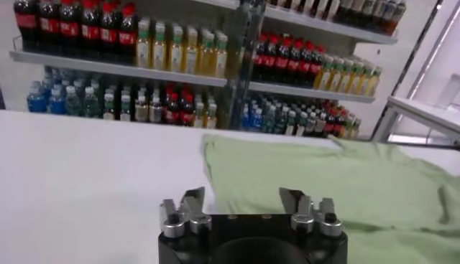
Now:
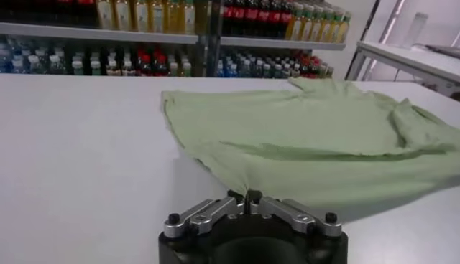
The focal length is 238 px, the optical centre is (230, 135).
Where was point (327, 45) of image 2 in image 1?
[355, 97]
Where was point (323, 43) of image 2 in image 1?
[352, 95]
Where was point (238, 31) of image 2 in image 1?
[266, 78]
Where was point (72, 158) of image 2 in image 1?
[84, 225]
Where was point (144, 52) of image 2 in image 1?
[173, 90]
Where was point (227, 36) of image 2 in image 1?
[256, 82]
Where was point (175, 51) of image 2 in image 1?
[202, 91]
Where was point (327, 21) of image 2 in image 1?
[356, 74]
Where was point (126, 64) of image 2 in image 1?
[155, 100]
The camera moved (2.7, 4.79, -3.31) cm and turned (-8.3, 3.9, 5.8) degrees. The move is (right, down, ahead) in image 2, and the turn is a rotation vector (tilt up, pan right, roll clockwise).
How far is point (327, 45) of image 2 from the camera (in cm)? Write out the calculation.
Match in image 1: (355, 97)
Lens distortion: small
With the camera's turn undone = (355, 97) rotated by (8.3, -3.9, -5.8) degrees = (333, 51)
Parallax in x = 333 - 327 = 6 px, too small to triangulate
Estimated depth: about 144.7 cm
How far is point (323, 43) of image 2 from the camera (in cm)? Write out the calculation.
Match in image 1: (352, 95)
Lens distortion: small
With the camera's turn undone = (352, 95) rotated by (8.3, -3.9, -5.8) degrees = (330, 49)
Parallax in x = 330 - 323 = 7 px, too small to triangulate
Estimated depth: about 143.0 cm
